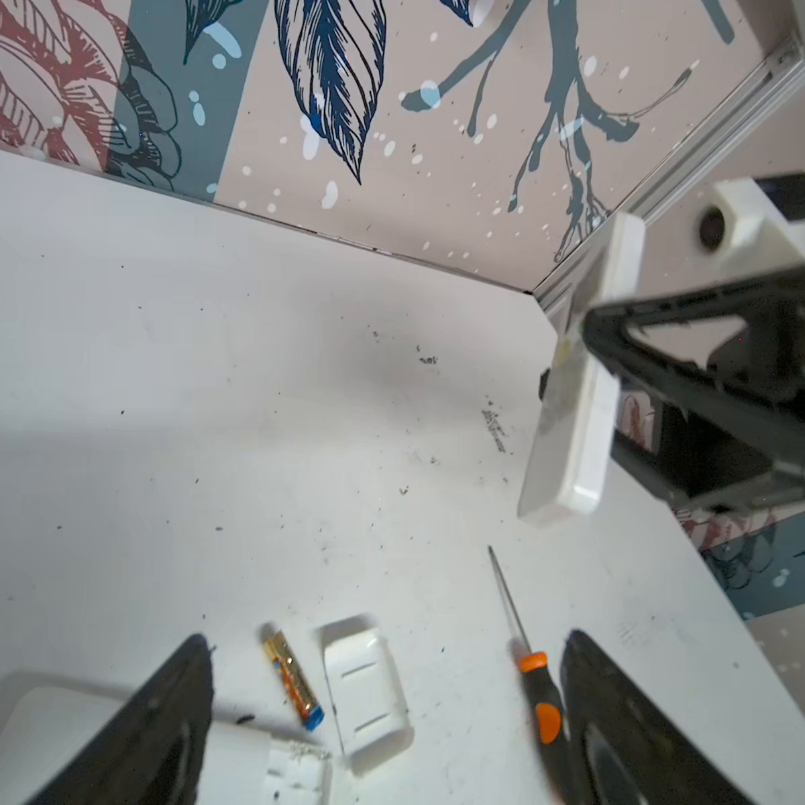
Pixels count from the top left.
How far is the gold battery from the fingertips along the camera's axes (x right, y down, z forward)? Express x, y, z in inches as the signed offset from the fingertips to it.
=> (-1.7, 3.1, 4.9)
